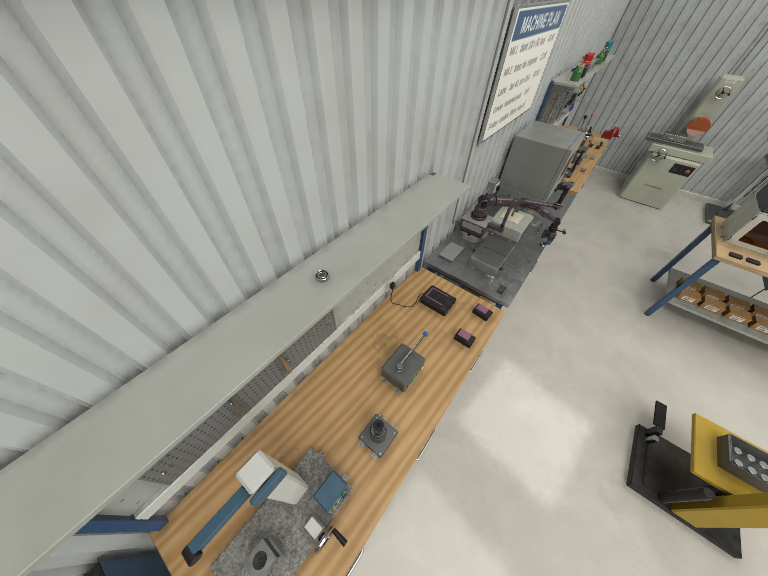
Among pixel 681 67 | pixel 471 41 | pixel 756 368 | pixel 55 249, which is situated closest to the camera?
pixel 55 249

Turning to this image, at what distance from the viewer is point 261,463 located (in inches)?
30.24

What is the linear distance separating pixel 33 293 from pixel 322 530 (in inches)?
44.21

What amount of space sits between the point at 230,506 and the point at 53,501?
0.34m

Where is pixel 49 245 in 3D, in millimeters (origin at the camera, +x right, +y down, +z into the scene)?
(-609, -77, 497)

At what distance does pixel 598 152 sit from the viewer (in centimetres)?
355.6

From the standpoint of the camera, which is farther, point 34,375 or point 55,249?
point 34,375

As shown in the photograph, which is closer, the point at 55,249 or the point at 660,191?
the point at 55,249

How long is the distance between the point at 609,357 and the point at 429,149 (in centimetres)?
262.1

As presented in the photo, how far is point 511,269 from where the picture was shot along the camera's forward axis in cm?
209.4

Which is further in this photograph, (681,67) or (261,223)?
(681,67)

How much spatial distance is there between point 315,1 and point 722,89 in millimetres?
5713

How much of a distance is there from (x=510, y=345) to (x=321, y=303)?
7.560ft

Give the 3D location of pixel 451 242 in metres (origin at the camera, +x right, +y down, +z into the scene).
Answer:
(0.555, -0.374, 2.242)

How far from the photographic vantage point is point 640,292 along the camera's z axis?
3.12 meters

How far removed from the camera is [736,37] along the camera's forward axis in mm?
3417

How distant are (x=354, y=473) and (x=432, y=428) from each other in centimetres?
41.6

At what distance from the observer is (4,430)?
56.4 cm

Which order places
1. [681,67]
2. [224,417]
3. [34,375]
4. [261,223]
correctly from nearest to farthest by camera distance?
1. [34,375]
2. [261,223]
3. [224,417]
4. [681,67]

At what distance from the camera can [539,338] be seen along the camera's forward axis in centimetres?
269.3

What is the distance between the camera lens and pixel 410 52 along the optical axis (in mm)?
981

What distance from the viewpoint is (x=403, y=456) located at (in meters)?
1.27

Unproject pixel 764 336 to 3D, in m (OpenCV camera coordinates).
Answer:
(3.490, 0.445, 2.501)
